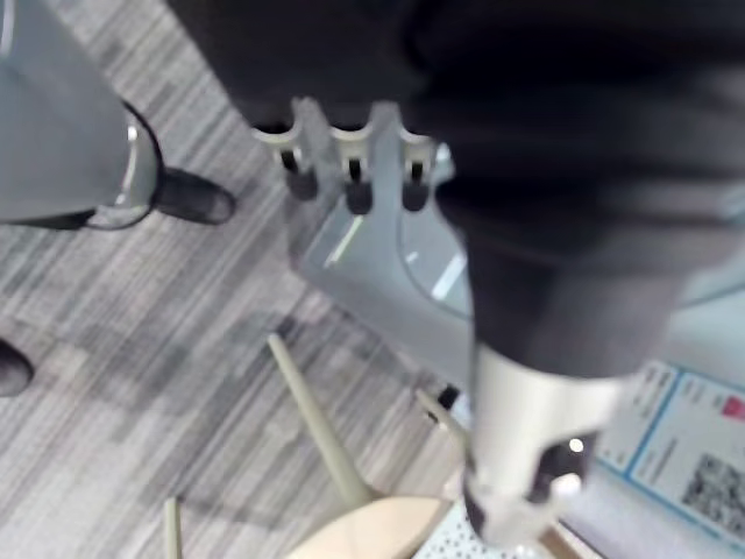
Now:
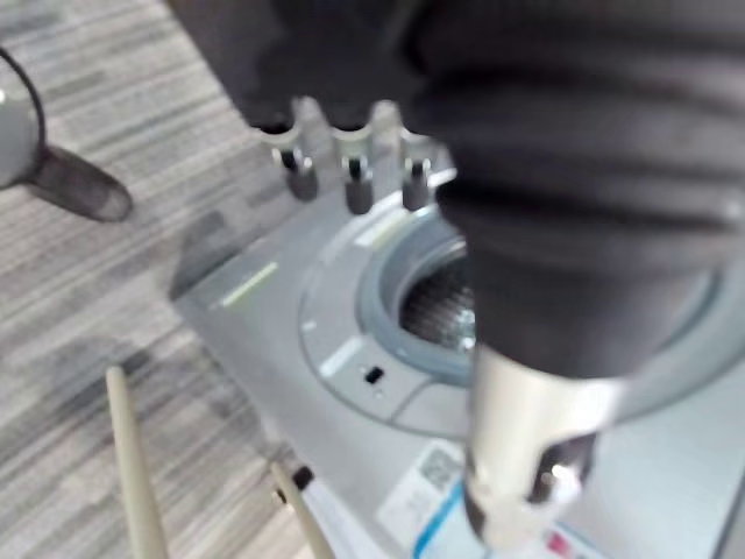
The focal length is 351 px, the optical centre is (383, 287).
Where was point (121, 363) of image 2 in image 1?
[276, 330]
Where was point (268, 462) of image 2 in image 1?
[413, 390]
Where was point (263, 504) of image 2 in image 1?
[419, 425]
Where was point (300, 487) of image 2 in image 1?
[447, 407]
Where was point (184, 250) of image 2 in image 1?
[288, 224]
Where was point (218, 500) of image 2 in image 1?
[382, 425]
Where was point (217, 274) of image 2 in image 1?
[321, 235]
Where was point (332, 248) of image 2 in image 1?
hidden
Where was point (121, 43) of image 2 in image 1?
[174, 49]
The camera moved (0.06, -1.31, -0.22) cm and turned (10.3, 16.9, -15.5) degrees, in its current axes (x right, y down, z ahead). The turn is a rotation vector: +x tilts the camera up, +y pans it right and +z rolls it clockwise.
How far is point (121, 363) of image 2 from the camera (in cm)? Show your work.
Match in image 1: (276, 330)
Lens distortion: small
Corrected for the turn = (276, 330) rotated by (-10.3, -16.9, 15.5) degrees = (123, 356)
Shift in y = 356 − 363 = -7 px, too small to triangulate
Depth by eye ≈ 54.8 cm
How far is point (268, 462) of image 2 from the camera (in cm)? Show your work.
Match in image 1: (413, 390)
Lens distortion: small
Corrected for the turn = (413, 390) rotated by (-10.3, -16.9, 15.5) degrees = (266, 457)
Shift in y = 457 − 462 = -5 px, too small to triangulate
Depth by eye ≈ 79.8 cm
